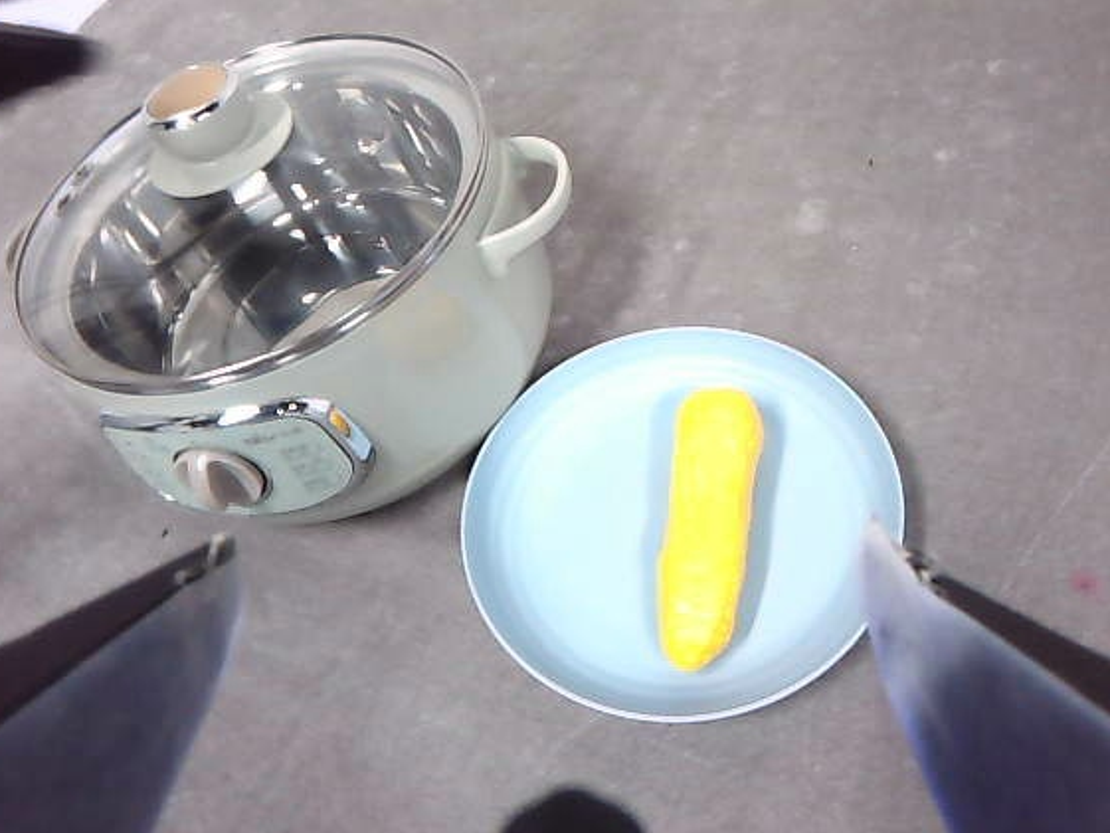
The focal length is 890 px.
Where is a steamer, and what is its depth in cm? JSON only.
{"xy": [307, 341], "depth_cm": 36.1}
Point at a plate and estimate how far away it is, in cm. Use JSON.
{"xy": [562, 513], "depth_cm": 43.8}
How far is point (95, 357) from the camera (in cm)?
40.5
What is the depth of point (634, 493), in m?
0.44
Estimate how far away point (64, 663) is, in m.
0.09
